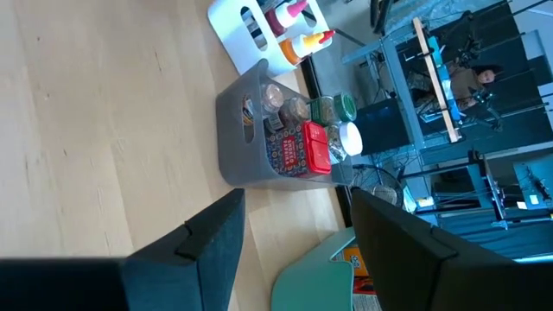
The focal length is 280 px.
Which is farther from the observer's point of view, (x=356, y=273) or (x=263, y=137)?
(x=356, y=273)

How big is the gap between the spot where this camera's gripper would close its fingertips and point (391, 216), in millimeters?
37

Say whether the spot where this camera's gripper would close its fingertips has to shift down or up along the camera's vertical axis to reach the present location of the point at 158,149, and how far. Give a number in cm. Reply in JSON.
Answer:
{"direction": "up", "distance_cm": 2.3}

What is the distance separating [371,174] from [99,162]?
1.95 m

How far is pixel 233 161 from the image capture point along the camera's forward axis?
31.6cm

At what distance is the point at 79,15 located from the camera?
0.25 meters

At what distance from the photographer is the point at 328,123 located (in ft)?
1.31

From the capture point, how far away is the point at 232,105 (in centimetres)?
33.1

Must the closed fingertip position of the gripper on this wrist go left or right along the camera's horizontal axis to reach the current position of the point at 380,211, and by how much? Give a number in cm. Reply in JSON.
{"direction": "right", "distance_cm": 2.1}

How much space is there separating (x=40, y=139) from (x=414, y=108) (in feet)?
10.27

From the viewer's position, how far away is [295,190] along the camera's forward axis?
429mm

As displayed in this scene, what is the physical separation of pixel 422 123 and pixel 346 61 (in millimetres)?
1071

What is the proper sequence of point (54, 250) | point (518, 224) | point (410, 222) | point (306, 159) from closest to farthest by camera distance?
1. point (410, 222)
2. point (54, 250)
3. point (306, 159)
4. point (518, 224)

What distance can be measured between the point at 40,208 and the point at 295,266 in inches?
10.72

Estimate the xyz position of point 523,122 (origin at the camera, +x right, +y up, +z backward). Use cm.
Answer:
(286.3, 36.4, -320.9)

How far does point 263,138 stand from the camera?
28.2 cm

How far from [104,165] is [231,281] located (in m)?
0.20

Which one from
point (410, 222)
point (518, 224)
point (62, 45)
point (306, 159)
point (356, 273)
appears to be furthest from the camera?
point (518, 224)

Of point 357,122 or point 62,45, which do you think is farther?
point 357,122

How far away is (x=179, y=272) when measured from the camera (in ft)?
0.17

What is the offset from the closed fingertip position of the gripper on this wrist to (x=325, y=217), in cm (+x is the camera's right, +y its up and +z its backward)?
(7.7, -9.2, -37.9)

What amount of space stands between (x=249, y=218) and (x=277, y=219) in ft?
0.18

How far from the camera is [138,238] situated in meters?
0.24

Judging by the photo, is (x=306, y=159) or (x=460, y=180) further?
(x=460, y=180)

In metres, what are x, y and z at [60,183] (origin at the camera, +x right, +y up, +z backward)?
(-0.163, -0.023, -0.211)

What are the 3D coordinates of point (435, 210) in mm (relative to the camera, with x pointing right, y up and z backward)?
(1876, -663, -3273)

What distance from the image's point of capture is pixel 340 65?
3020mm
